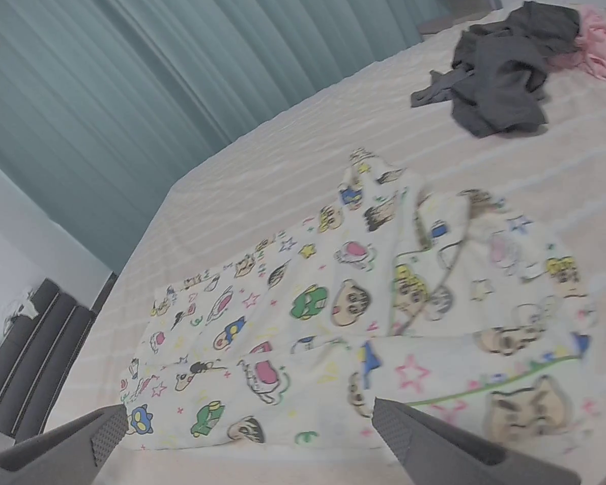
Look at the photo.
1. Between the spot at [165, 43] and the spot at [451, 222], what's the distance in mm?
1642 millimeters
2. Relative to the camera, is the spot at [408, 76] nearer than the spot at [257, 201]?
No
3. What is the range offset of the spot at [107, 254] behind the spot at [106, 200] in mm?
313 millimeters
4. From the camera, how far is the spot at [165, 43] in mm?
1143 millimeters
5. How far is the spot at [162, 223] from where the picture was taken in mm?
920 millimeters
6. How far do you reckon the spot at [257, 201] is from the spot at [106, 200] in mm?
1750 millimeters
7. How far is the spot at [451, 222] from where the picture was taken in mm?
257 millimeters
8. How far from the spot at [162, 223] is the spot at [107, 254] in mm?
1615 millimeters
